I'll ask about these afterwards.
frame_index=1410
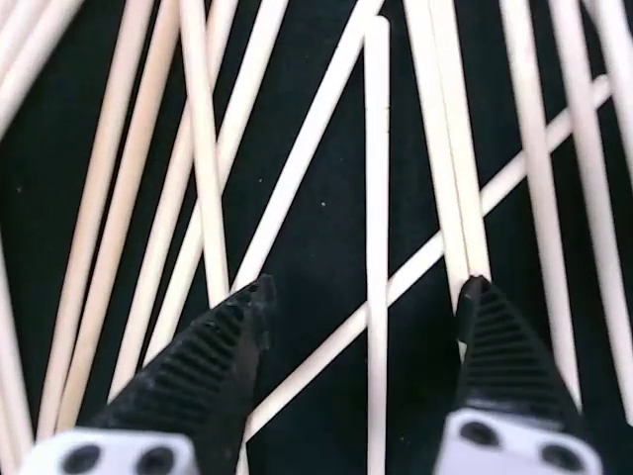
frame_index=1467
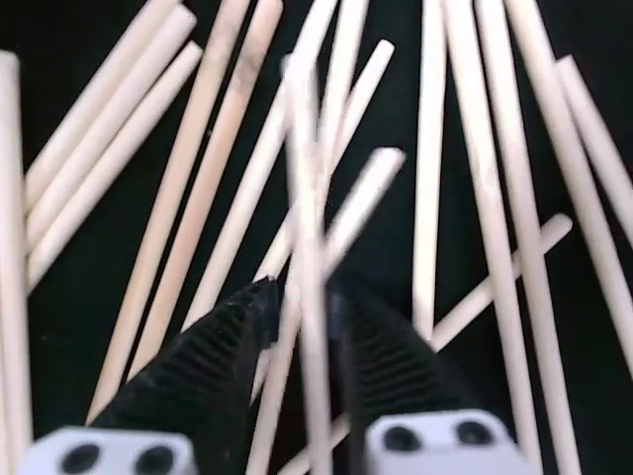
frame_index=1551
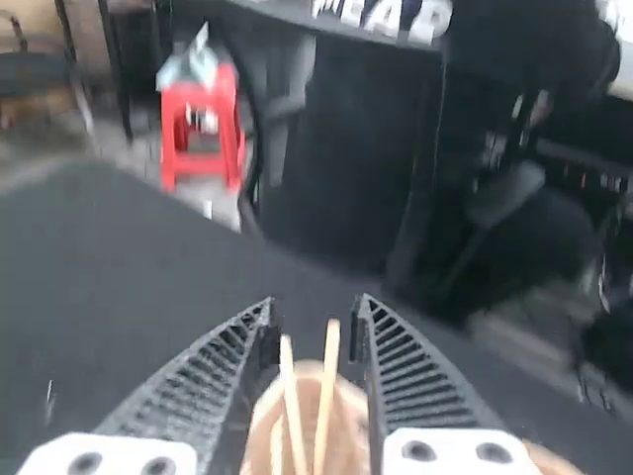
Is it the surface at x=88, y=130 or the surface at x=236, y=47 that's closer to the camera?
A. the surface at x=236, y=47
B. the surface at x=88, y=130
A
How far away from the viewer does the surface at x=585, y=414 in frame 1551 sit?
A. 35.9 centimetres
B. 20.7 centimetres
A
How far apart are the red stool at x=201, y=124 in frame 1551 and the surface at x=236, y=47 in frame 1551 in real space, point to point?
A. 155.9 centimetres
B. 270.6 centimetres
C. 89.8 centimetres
C
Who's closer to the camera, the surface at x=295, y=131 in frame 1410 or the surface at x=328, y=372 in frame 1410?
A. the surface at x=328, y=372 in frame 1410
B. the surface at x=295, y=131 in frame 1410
B
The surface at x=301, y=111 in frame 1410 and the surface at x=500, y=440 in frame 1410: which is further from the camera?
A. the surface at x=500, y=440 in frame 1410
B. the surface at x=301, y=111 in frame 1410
B
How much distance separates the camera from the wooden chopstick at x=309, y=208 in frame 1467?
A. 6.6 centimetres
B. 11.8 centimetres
B
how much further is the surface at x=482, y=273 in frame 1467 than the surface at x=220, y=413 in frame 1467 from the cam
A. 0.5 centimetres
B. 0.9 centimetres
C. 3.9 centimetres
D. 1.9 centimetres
C
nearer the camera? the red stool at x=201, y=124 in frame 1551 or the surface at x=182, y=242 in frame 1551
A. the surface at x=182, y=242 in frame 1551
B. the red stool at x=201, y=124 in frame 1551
A
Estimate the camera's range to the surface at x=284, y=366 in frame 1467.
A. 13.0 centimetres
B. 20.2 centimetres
A
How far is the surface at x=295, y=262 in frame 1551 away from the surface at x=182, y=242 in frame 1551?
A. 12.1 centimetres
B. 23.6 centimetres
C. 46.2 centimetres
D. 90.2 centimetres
A
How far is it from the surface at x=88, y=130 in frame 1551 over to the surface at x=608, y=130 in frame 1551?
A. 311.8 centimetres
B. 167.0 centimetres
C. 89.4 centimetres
B
